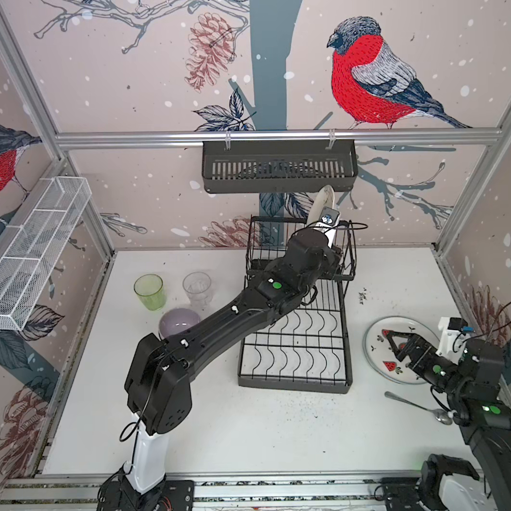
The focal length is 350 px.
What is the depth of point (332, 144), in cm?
93.5
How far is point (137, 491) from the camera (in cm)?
62.1
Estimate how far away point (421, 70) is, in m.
0.85
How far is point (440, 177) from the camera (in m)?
1.07
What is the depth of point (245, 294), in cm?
58.5
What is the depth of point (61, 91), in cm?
87.5
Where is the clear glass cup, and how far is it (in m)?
(198, 285), 1.089 m
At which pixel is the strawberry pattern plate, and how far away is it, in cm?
(378, 349), 96.3 cm
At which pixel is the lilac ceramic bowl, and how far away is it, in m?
(170, 325), 0.941 m
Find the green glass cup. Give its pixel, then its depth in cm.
(149, 287), 102.7 cm
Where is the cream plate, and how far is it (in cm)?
(325, 194), 87.0 cm
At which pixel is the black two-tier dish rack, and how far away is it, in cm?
(308, 349), 96.1 cm
